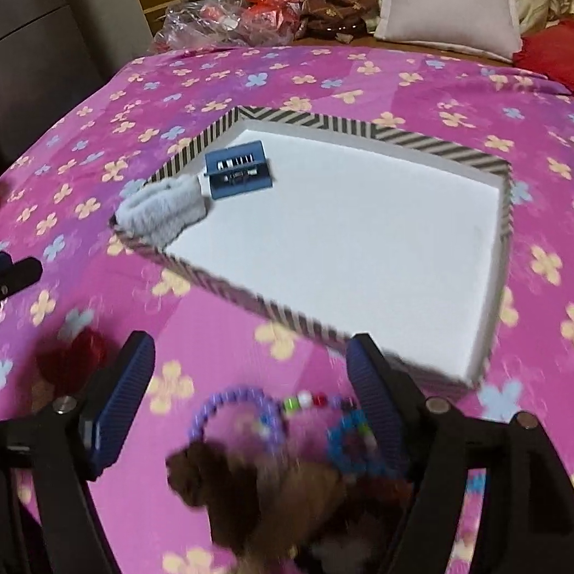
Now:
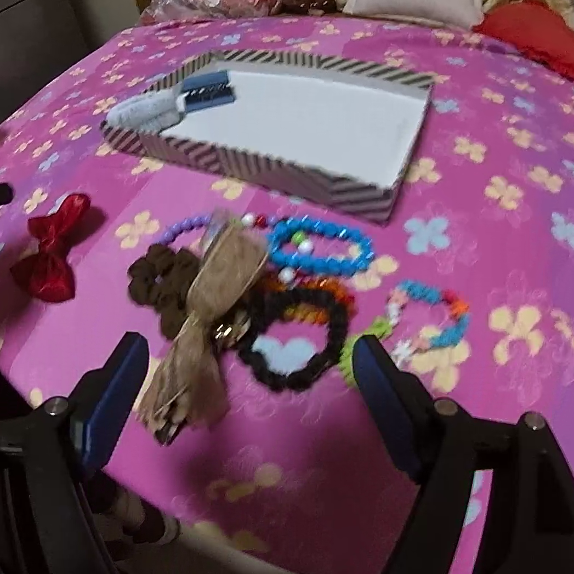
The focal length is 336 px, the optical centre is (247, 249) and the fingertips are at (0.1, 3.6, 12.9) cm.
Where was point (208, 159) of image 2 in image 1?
[249, 303]
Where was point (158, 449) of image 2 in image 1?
out of view
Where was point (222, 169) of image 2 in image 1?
[268, 313]
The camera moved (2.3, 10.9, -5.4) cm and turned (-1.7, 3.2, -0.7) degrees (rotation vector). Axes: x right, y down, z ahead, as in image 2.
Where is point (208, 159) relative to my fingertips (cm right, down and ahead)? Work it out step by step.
Same point in image 1: (249, 303)
Lens distortion: small
Corrected for the turn = (249, 303) rotated by (1.7, -3.2, 0.7) degrees = (230, 293)
Disparity in y = 293 - 159 = 134 px
Pixels from centre = 293 - 249 = 44 px
Depth = (focal length * move down - pixels from centre * move ahead) / disparity = (336 * 10.9 - 44 * (-5.4)) / 134 = (3662.4 - (-237.6)) / 134 = 3900 / 134 = 29.1 cm
Right of the camera ~ -3.5 cm
Down from the camera ~ -8.0 cm
From the fingertips = (right, down, depth) - fingertips = (-3.5, -8.0, 29.1) - (0.1, 3.6, 12.9) = (-3.6, -11.6, 16.2) cm
Between the fingers? no
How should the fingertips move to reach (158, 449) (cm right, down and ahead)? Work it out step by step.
Same point in image 1: out of view, so can't triangulate
Estimated depth ~ 16.0 cm
Right of the camera ~ -5.0 cm
Down from the camera ~ 11.2 cm
From the fingertips = (right, down, depth) - fingertips = (-5.0, 11.2, 16.0) - (0.1, 3.6, 12.9) = (-5.1, 7.6, 3.1) cm
Between the fingers? no
